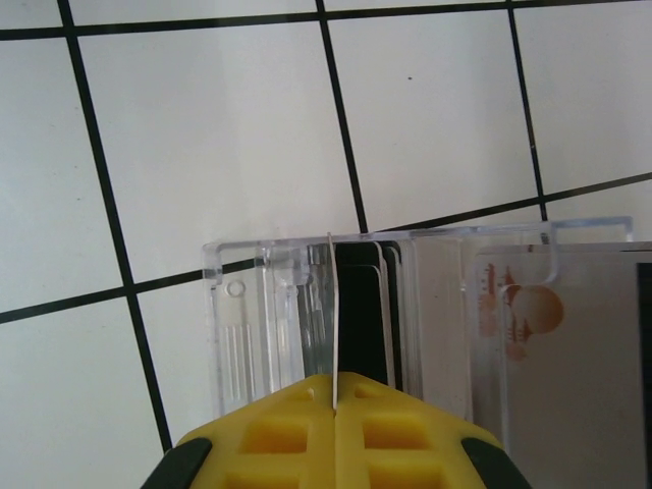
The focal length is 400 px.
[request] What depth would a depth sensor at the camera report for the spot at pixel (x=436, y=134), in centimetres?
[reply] 19.0
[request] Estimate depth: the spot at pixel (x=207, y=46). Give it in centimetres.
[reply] 16.2
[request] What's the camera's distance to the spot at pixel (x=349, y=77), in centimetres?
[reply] 17.9
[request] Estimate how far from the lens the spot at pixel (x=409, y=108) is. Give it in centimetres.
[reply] 18.6
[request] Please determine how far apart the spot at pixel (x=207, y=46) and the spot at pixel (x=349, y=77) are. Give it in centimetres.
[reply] 6.1
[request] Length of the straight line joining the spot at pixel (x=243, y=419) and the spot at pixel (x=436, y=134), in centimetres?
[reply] 16.1
